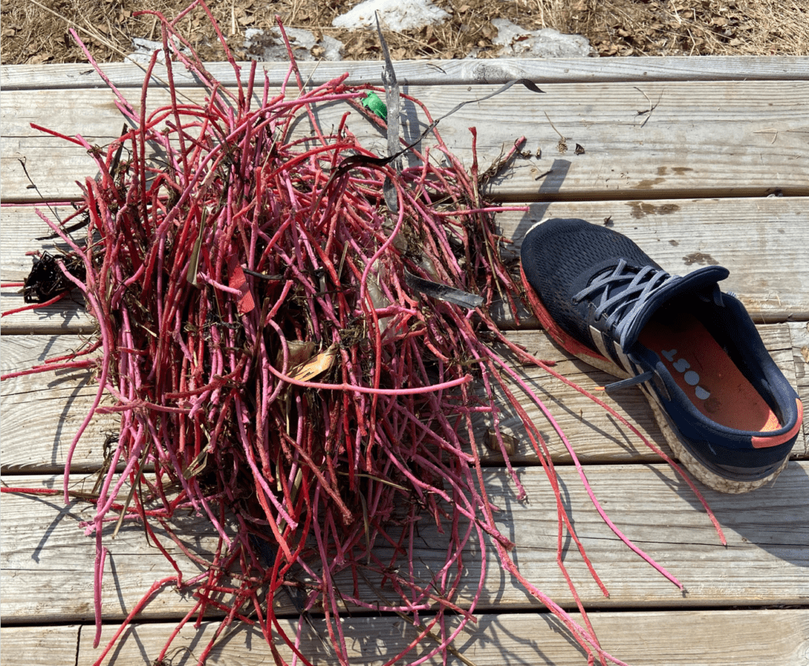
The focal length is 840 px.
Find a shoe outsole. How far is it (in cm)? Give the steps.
Position in the image: (651, 400)
Opposite edges: (520, 276), (746, 492)
Span in the image = √((746 - 520)² + (492 - 276)²) = 313 px
Physical span ≈ 26.4 cm
Distance from the camera = focal length × physical span / span in the image = 840 × 26.4 / 313 = 70.8 cm
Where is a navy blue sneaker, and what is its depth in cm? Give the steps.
Position in the image: (667, 348)
Opposite edges: (534, 227), (786, 460)
Span in the image = √((786 - 534)² + (460 - 227)²) = 343 px
Physical span ≈ 28.7 cm
Distance from the camera = focal length × physical span / span in the image = 840 × 28.7 / 343 = 70.3 cm
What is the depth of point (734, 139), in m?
0.80
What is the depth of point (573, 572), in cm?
68.6
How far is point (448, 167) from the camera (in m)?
0.76
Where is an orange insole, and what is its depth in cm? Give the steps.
Position in the image: (708, 374)
Opposite edges: (651, 321), (769, 430)
Span in the image = √((769 - 651)² + (430 - 321)²) = 161 px
Physical span ≈ 13.7 cm
Distance from the camera = focal length × physical span / span in the image = 840 × 13.7 / 161 = 71.5 cm
